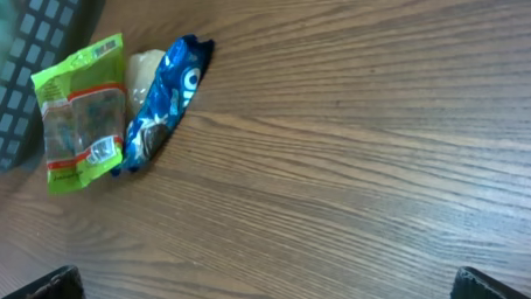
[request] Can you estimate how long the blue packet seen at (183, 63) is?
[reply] 177mm.
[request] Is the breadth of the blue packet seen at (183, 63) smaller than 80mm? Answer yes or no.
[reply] Yes.
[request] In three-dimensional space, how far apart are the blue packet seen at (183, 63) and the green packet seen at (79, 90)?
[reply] 143mm.
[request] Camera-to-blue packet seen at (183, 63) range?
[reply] 429mm.
